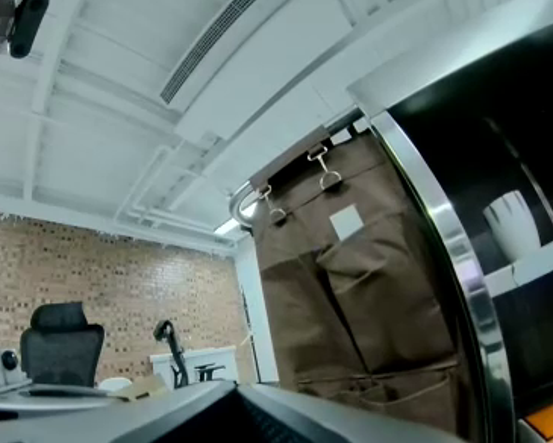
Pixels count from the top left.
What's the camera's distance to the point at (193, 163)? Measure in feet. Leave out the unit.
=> 8.7
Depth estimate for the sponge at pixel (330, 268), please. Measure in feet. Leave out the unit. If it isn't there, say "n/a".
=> n/a
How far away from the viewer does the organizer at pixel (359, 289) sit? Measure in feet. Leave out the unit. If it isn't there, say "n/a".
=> 0.8
